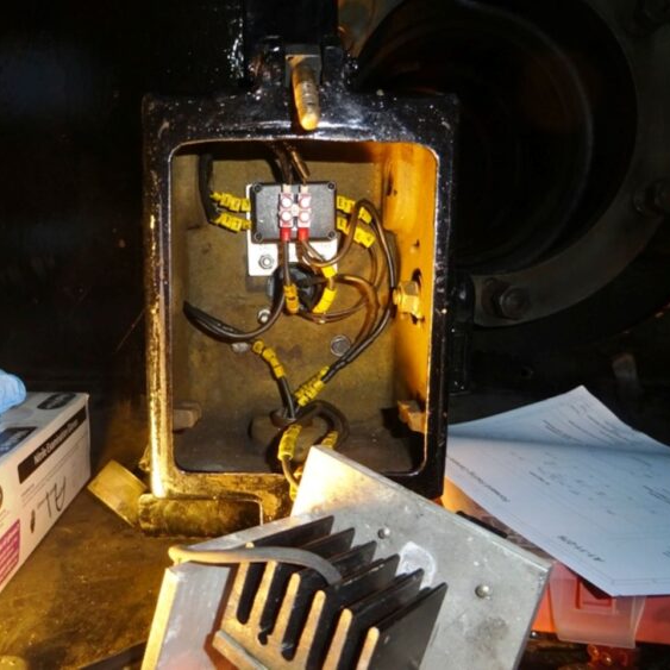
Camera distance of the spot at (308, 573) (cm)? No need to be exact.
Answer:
40
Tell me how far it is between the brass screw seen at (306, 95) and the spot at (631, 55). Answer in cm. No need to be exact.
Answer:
54
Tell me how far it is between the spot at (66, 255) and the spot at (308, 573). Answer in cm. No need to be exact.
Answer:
58
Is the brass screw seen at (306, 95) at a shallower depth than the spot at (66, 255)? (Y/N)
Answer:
Y
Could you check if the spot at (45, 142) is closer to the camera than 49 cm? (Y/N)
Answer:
N
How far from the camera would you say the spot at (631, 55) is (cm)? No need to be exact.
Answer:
84
